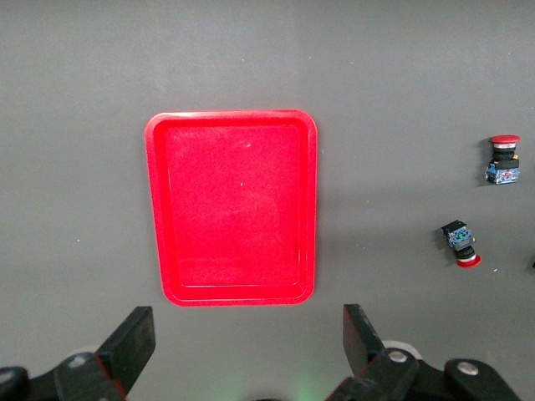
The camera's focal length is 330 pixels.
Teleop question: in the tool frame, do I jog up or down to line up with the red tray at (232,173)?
Up
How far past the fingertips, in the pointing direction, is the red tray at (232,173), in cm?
Roughly 38.3 centimetres
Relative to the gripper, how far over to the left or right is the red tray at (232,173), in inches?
Left: 2.1 inches
